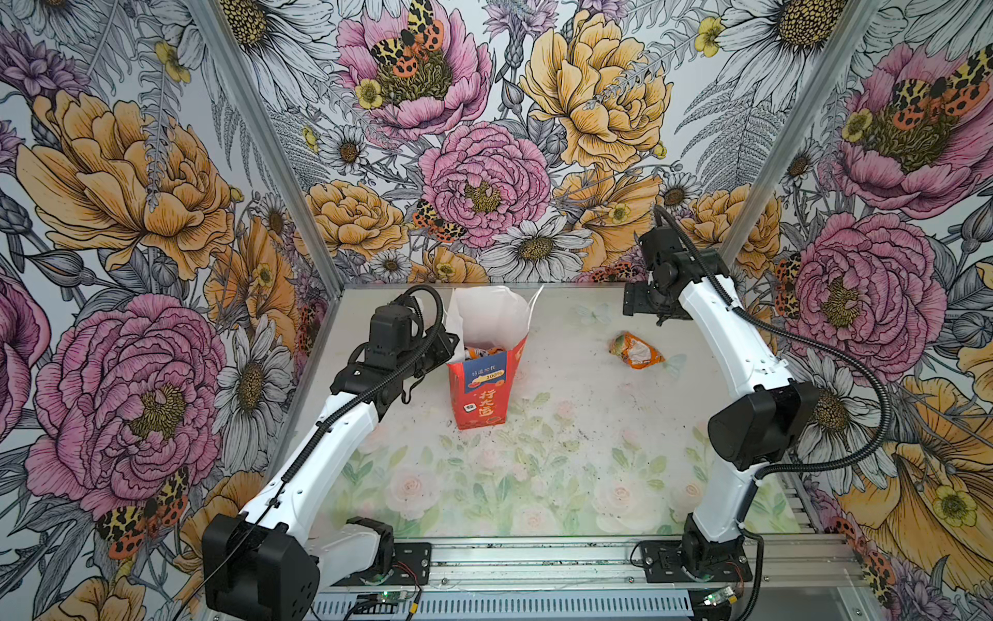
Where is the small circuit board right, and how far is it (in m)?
(712, 599), 0.725 m
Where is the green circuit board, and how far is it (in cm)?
(387, 598), 71.9 cm
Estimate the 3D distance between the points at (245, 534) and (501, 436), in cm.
58.9
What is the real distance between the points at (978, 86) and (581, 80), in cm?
61.3
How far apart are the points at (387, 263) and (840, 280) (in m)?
1.134
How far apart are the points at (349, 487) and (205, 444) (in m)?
0.283
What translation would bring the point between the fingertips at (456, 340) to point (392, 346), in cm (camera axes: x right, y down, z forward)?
-7.1, 0.0, -20.5
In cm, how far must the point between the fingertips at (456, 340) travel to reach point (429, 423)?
26.8
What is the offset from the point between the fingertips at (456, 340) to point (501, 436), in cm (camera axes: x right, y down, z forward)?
8.9, 23.2, 12.4
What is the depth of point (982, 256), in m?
0.563
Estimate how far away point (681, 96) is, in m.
0.862
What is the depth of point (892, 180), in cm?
68.9
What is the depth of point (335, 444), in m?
0.480
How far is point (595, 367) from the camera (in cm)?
104.7
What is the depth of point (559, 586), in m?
0.737
